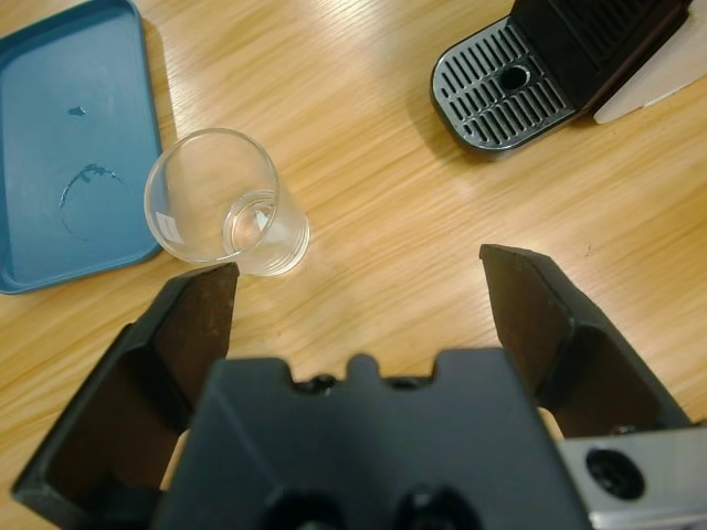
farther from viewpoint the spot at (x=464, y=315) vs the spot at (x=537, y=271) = the spot at (x=464, y=315)
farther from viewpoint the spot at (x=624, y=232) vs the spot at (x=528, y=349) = the spot at (x=624, y=232)
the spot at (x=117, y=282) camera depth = 10.1 inches
